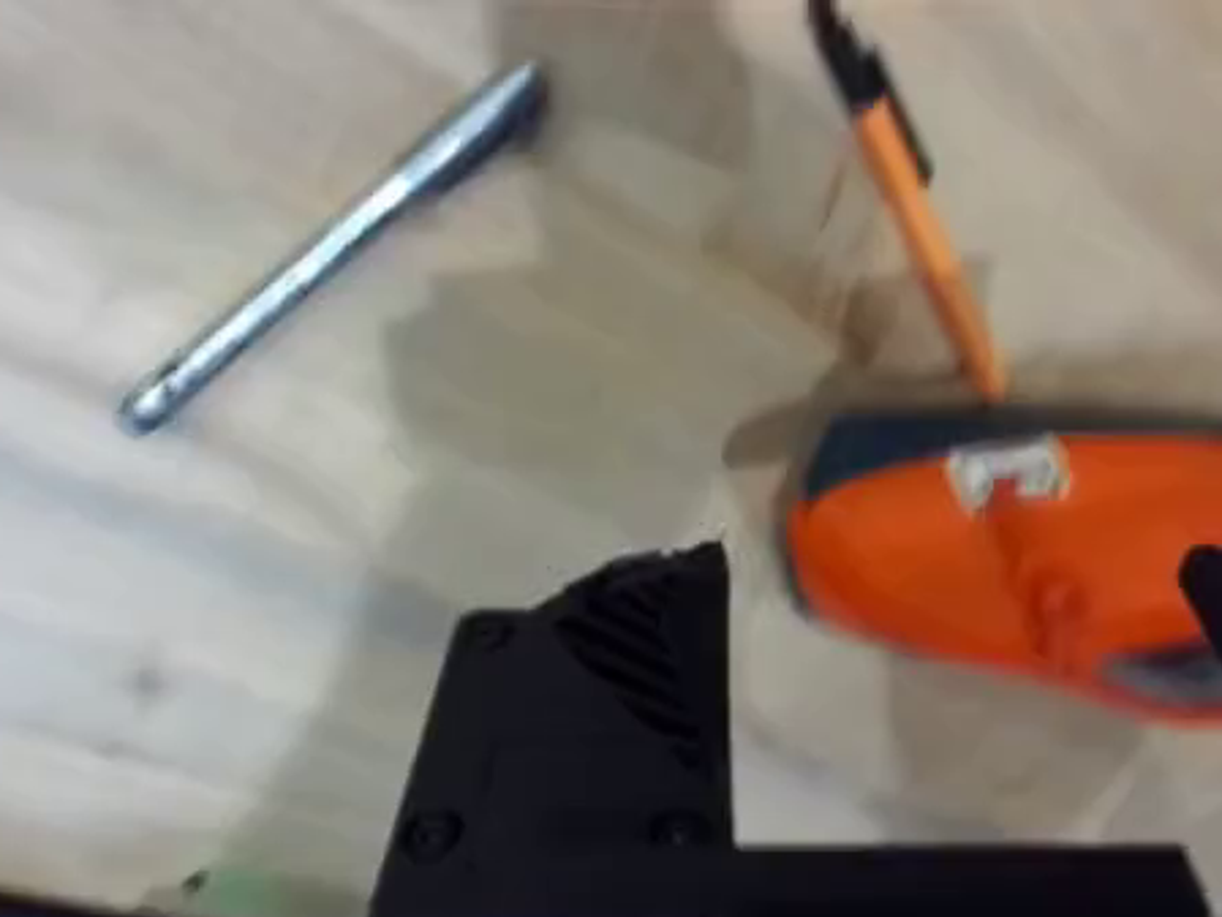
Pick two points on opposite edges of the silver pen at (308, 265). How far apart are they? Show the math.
Actual span ≈ 14.4 cm
Opposite edges: (120, 416), (546, 77)
Apparent span = √((546 - 120)² + (416 - 77)²) = 544 px
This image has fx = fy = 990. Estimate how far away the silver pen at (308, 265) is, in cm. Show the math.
Distance = focal length × actual span / apparent span = 990 × 14.4 / 544 = 26.2 cm
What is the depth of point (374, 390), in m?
0.287
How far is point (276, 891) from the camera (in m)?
0.352
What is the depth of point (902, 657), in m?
0.398
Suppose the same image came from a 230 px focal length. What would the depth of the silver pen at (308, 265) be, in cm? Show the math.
Distance = focal length × actual span / apparent span = 230 × 14.4 / 544 = 6.1 cm
